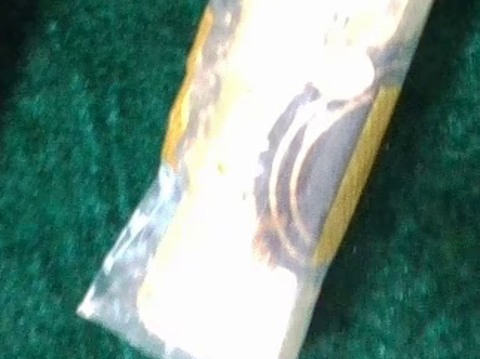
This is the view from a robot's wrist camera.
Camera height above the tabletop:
0.208m.
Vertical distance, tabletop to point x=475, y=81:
0.000m.
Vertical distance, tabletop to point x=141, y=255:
0.017m.
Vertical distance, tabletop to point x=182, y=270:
0.026m.
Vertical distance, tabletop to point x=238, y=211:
0.031m.
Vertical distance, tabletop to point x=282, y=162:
0.032m.
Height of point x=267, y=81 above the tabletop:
0.031m.
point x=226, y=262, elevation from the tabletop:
0.029m.
